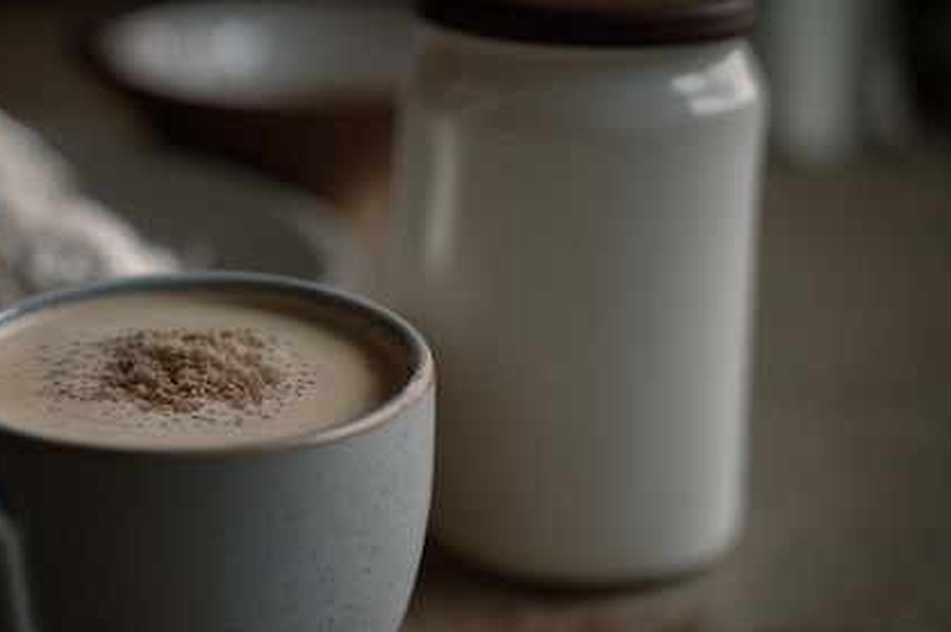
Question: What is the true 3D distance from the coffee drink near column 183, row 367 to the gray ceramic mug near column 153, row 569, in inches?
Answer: Somewhere around 2 inches.

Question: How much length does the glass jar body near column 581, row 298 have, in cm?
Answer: That's around 11 centimeters.

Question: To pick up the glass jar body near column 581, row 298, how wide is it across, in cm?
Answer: Best guess: 8 centimeters.

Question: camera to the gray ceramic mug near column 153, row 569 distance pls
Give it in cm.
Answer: 49 centimeters.

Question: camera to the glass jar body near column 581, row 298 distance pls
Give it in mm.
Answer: 579 millimeters or so.

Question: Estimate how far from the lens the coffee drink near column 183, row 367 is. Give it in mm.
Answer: Estimated at 516 millimeters.

